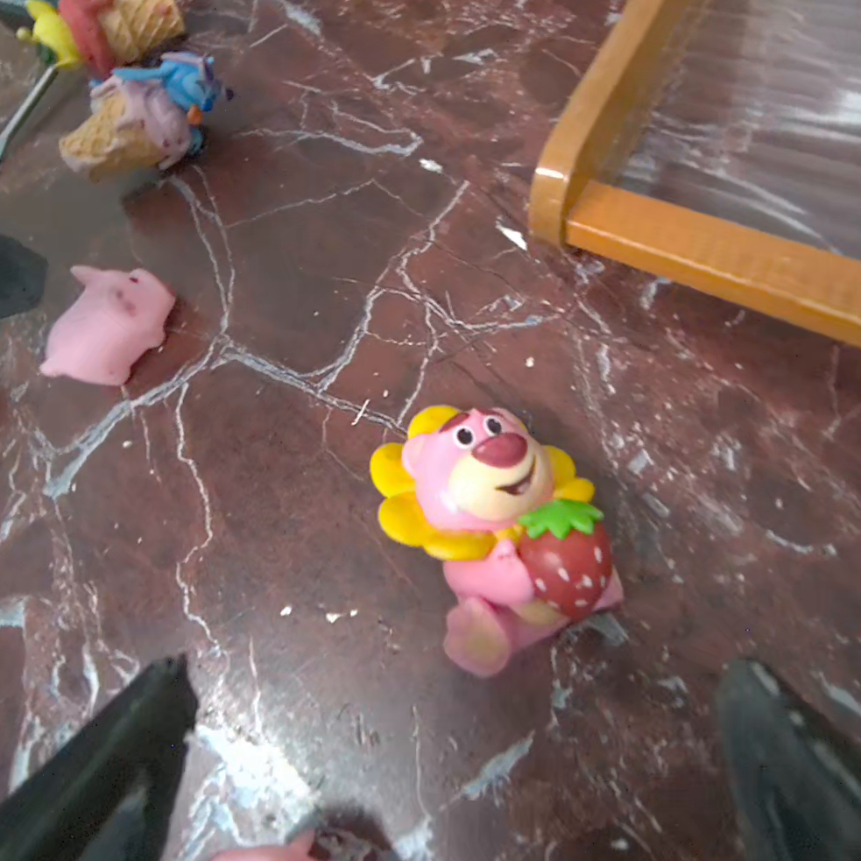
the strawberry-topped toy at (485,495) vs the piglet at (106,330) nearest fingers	The strawberry-topped toy
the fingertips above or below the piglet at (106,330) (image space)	Below
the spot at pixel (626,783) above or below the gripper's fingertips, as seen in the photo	Below
